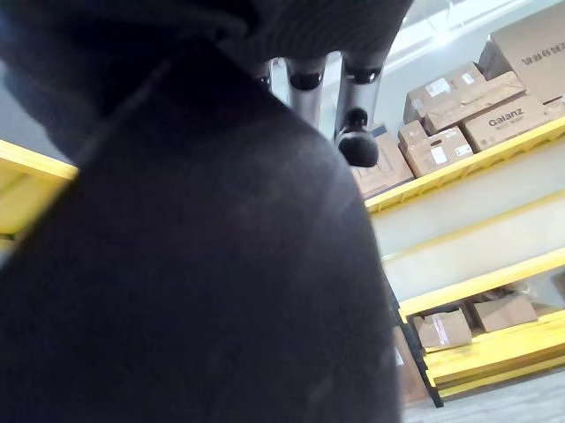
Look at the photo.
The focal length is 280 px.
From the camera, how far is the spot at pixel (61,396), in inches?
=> Looks like 2.8 inches.
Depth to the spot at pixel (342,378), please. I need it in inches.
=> The spot at pixel (342,378) sits about 2.2 inches away.
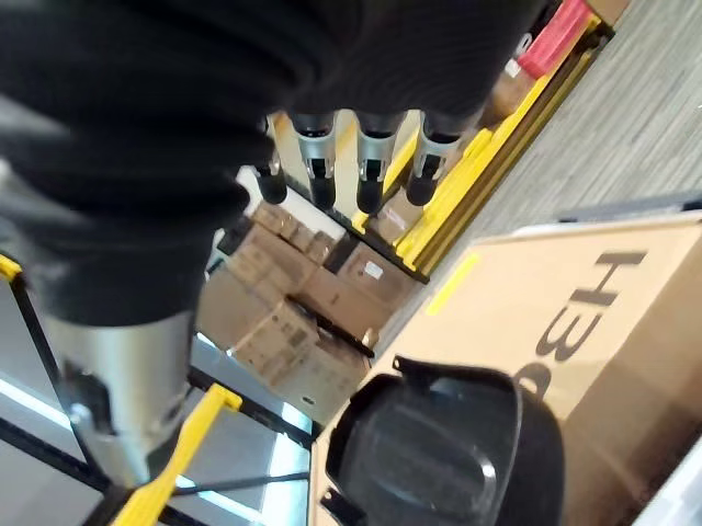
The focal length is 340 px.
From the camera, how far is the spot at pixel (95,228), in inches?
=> Looks like 2.7 inches.
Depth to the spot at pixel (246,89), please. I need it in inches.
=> The spot at pixel (246,89) sits about 2.5 inches away.
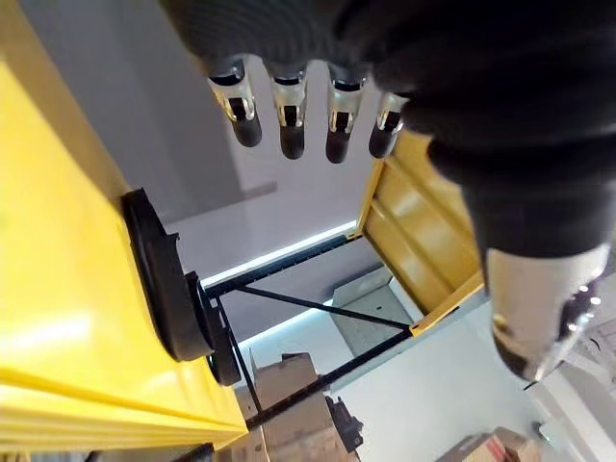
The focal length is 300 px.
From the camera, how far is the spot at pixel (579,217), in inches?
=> Looks like 3.4 inches.
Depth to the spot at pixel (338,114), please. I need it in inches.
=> The spot at pixel (338,114) sits about 7.0 inches away.
